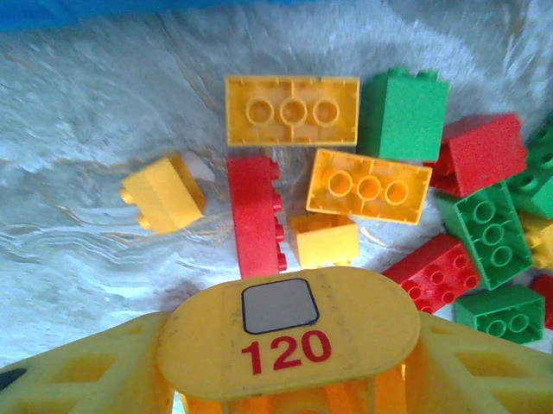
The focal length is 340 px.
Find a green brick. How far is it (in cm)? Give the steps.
Location: (402, 114)
Opposite edges: (397, 159), (407, 69)
Span in the image = √((407 - 397)² + (159 - 69)²) = 91 px
Real span ≈ 4.3 cm
Distance from the camera = focal length · real span / span in the image = 340 · 4.3 / 91 = 16.1 cm
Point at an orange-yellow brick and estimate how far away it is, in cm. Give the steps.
Location: (354, 185)
Opposite edges: (311, 179), (424, 199)
Span in the image = √((424 - 311)² + (199 - 179)²) = 115 px
Real span ≈ 6.3 cm
Distance from the camera = focal length · real span / span in the image = 340 · 6.3 / 115 = 18.6 cm
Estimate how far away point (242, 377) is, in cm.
6.7
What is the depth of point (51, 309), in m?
0.190
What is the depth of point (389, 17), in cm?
17.9
